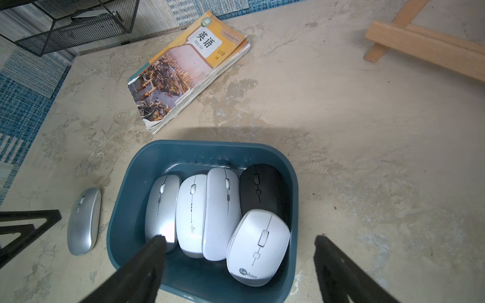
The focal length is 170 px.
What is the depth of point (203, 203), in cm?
24.8
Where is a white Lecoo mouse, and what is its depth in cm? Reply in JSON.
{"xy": [258, 247], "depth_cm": 18.1}
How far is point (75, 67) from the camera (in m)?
0.563
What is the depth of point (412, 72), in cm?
25.1
